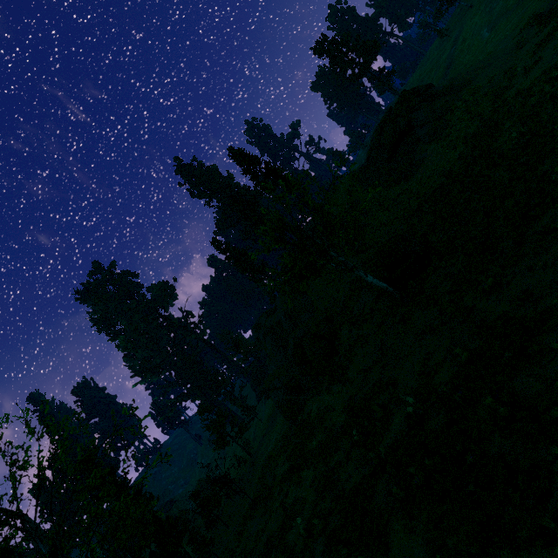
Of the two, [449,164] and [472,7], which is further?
[472,7]

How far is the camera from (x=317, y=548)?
10.1 m

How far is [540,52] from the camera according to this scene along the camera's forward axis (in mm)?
18969

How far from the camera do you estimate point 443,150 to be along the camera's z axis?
23109 mm

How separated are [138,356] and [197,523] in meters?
40.4

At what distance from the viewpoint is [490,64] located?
84.3ft

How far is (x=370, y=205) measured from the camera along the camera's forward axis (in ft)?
96.2

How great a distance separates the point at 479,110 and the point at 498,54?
949cm

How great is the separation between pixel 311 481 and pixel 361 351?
8432 millimetres

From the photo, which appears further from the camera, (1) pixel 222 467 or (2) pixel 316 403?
(1) pixel 222 467

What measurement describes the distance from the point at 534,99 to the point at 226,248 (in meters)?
43.2

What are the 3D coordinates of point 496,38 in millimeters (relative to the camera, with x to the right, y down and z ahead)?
(24999, -27604, 32062)

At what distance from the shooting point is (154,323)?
7712 centimetres

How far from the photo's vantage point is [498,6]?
3797cm

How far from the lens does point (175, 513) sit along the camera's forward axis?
77562mm

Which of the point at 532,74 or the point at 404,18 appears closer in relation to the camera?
the point at 532,74

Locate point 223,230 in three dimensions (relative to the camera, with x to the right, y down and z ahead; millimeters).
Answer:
(-14474, -12650, 72938)

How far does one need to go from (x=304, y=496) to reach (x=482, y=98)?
3076 cm

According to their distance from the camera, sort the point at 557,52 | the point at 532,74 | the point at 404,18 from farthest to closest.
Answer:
the point at 404,18
the point at 532,74
the point at 557,52

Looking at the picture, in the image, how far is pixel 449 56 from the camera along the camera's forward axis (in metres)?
48.6

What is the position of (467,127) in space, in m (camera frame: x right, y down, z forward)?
(15.19, -12.17, 22.45)

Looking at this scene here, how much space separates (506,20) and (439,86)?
18.8 metres

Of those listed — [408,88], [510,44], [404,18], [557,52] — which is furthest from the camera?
[404,18]
